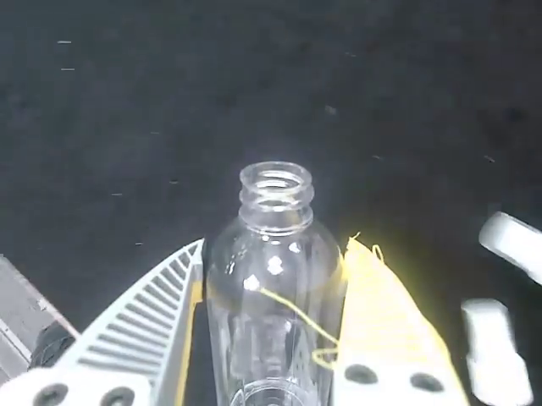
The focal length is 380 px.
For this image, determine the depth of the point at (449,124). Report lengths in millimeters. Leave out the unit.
194
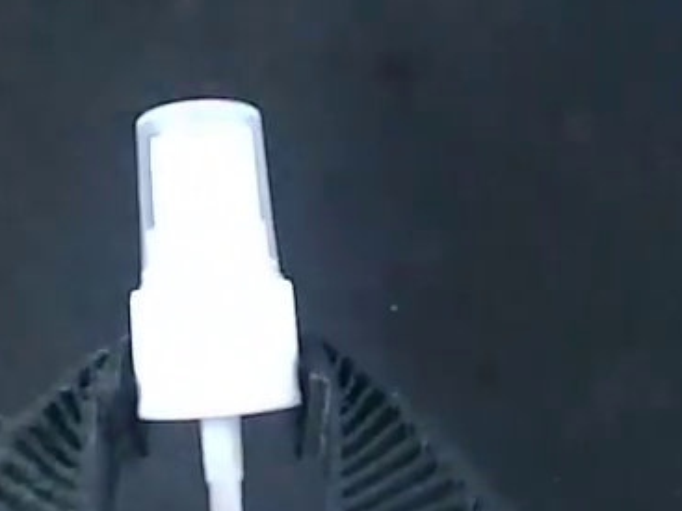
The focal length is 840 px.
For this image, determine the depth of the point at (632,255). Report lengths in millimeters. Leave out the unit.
199
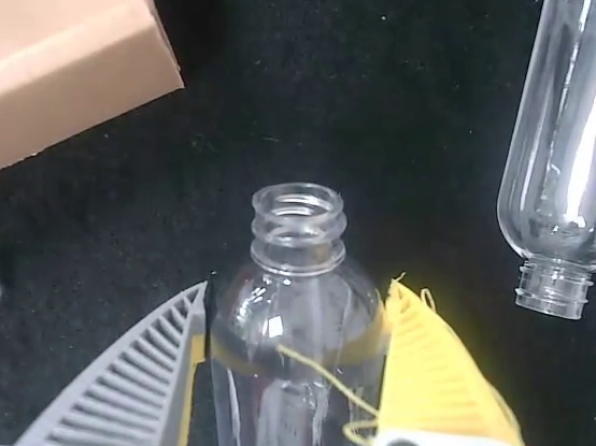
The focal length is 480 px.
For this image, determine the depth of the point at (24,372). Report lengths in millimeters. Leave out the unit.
184
